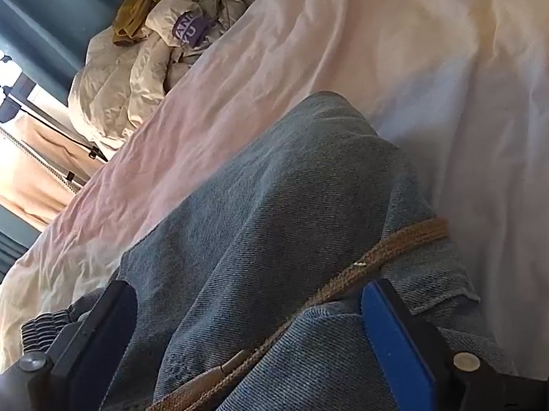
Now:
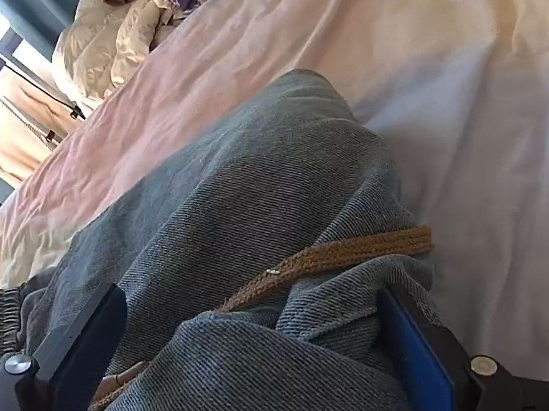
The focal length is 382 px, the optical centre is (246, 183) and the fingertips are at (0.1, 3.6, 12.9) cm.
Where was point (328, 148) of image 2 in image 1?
[362, 160]
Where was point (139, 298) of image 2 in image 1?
[228, 298]
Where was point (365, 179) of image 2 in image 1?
[396, 183]
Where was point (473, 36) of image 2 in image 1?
[459, 49]
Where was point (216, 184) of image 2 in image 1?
[277, 194]
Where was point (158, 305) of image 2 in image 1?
[247, 302]
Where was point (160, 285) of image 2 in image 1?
[244, 285]
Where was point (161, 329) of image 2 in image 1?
[253, 322]
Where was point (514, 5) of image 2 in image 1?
[492, 16]
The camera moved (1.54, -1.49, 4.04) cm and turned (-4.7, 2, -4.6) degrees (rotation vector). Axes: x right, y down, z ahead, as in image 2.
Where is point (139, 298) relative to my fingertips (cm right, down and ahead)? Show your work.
Same point in image 1: (228, 298)
Lens distortion: too large to triangulate
Depth by eye ≈ 14.4 cm
Right of the camera ≈ -4.3 cm
Down from the camera ≈ 4.6 cm
From the fingertips = (right, down, depth) − fingertips = (-4.3, 4.6, 14.4) − (0.1, 3.6, 12.9) = (-4.4, 1.0, 1.5) cm
Is that point where the fingertips would close? maybe
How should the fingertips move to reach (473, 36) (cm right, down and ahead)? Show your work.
Same point in image 1: (459, 49)
Lens distortion: too large to triangulate
Depth by eye ≈ 21.1 cm
Right of the camera ≈ 15.3 cm
Down from the camera ≈ -9.9 cm
From the fingertips = (right, down, depth) − fingertips = (15.3, -9.9, 21.1) − (0.1, 3.6, 12.9) = (15.2, -13.5, 8.2) cm
Is that point where the fingertips would close? no
